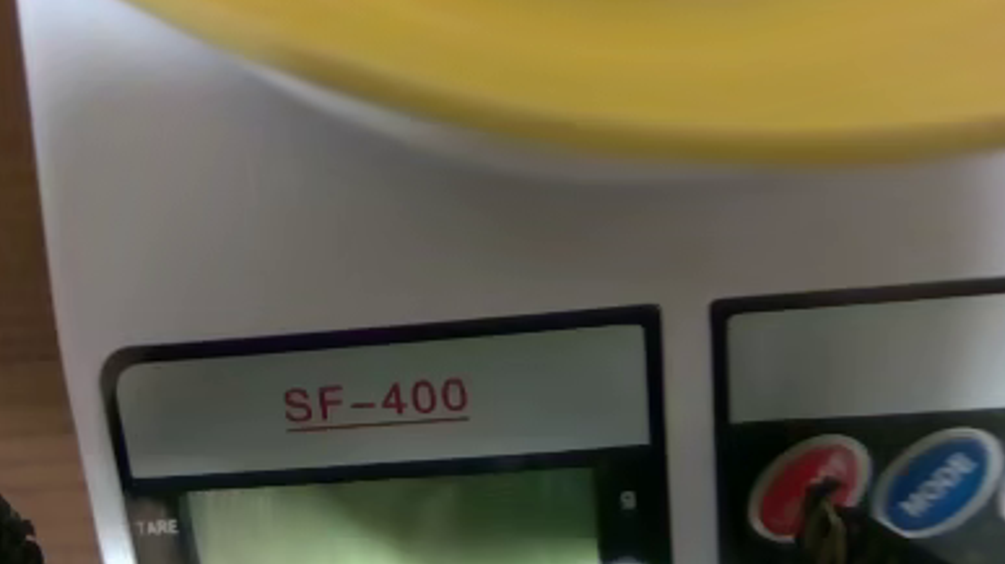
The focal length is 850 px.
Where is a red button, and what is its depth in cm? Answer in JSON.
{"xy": [829, 456], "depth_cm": 9.9}
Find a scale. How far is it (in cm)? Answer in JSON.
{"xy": [471, 398], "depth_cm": 10.1}
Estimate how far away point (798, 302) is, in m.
0.095
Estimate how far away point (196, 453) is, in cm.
10.5
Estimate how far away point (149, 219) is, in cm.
10.1
